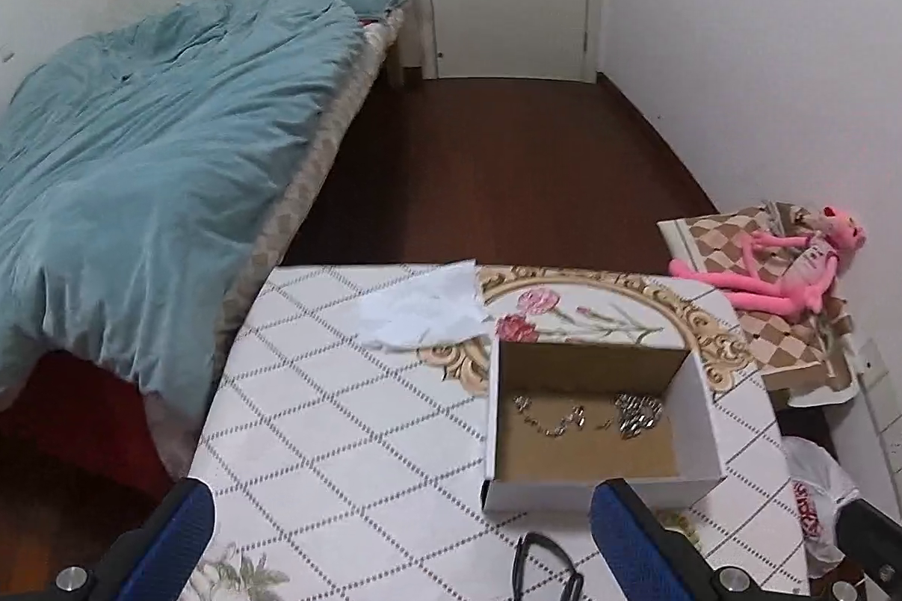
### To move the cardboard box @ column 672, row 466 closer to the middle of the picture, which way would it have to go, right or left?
left

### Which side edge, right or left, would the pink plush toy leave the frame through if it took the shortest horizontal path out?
right

